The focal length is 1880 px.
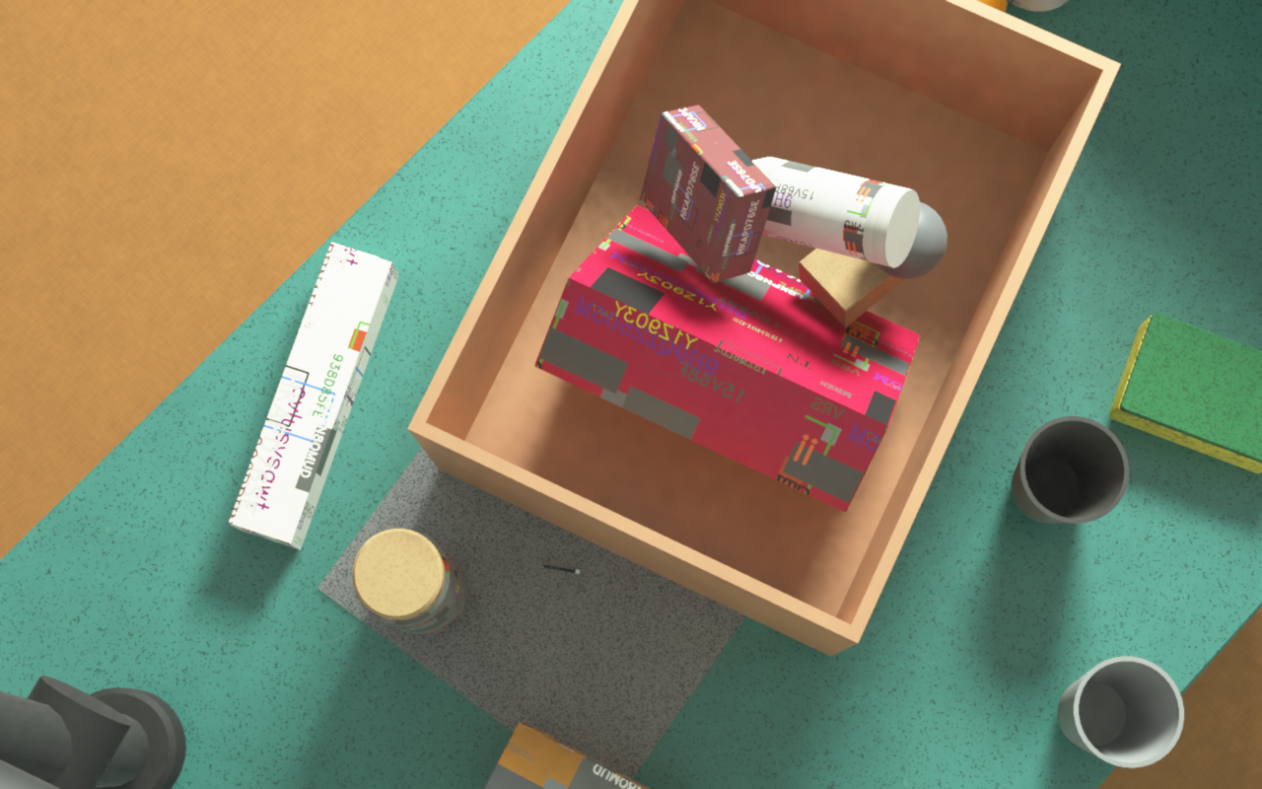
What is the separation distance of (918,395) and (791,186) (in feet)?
0.733

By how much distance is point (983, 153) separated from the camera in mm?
1345

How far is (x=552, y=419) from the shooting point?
131.3cm

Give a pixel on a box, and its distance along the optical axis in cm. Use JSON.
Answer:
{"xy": [730, 359], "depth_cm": 114.7}

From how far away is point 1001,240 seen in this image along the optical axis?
1.334 meters

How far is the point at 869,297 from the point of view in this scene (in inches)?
48.37

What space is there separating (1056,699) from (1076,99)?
0.404 meters

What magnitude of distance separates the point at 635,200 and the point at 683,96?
0.085 meters

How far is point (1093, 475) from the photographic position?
4.174 ft

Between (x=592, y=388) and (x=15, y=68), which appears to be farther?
(x=15, y=68)

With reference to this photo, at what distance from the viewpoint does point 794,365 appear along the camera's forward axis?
3.815ft

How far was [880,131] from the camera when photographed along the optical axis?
1349 millimetres

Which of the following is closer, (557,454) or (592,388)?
(592,388)

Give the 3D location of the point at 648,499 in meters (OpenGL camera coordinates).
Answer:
(0.012, -0.073, -1.302)

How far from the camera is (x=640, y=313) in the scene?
3.776 ft

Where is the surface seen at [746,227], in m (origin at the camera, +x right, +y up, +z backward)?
(0.070, 0.101, -1.141)

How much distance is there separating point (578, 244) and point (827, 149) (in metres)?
0.191

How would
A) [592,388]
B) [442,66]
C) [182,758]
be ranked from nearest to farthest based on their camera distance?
1. [592,388]
2. [182,758]
3. [442,66]
